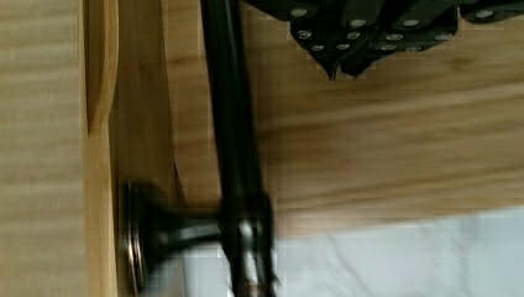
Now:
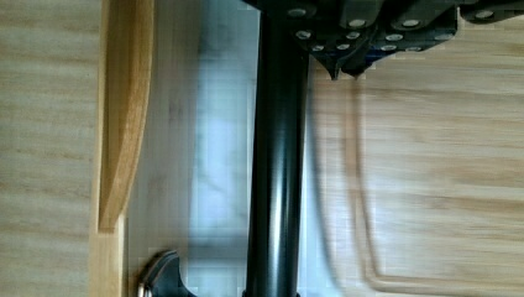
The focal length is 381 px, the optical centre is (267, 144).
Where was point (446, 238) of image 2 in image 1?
hidden
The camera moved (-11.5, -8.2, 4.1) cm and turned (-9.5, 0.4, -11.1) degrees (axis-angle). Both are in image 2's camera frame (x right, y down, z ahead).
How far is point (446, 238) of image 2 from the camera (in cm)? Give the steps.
In image 1: hidden, so can't triangulate
Depth by eye ~ 21.6 cm
